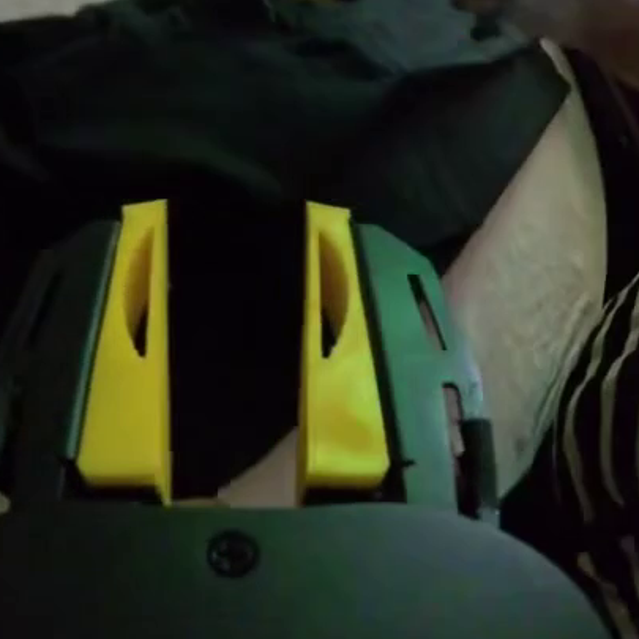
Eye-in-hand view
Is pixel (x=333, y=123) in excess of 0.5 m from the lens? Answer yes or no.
No.
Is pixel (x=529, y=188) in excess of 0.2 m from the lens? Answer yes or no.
Yes.
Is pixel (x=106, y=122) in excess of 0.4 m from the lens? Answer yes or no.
No.
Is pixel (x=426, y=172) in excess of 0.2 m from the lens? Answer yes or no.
Yes.
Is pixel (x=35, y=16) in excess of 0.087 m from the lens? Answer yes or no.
Yes.
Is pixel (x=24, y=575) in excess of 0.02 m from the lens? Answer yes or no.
Yes.
